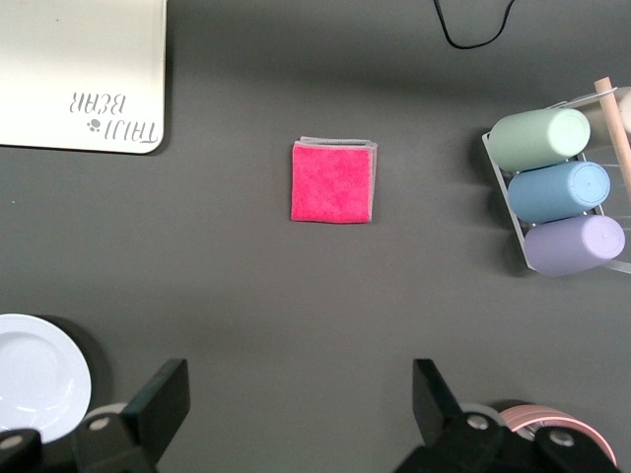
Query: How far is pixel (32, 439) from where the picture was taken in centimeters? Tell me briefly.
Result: The depth is 10.1 cm.
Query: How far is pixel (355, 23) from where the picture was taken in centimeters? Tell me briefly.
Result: The depth is 55.3 cm.
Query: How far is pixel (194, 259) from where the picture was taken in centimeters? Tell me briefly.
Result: The depth is 59.3 cm.
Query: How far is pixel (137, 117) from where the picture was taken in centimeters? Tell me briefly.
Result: The depth is 56.7 cm.
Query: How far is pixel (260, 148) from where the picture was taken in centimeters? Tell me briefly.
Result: The depth is 57.3 cm.
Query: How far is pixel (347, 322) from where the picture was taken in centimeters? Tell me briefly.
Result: The depth is 60.3 cm.
